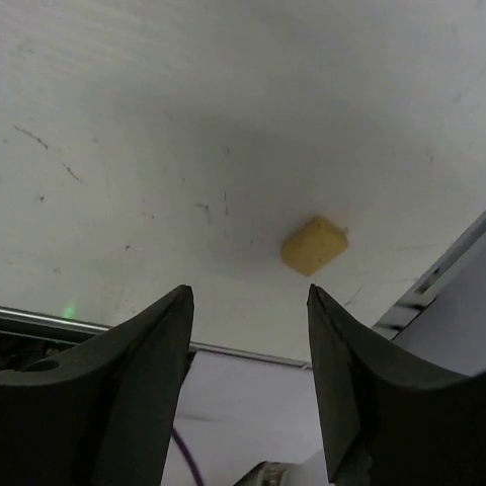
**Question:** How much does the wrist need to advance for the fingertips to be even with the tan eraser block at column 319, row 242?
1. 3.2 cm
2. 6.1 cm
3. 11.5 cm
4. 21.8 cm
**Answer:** 2. 6.1 cm

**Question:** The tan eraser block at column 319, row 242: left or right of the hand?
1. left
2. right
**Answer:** 2. right

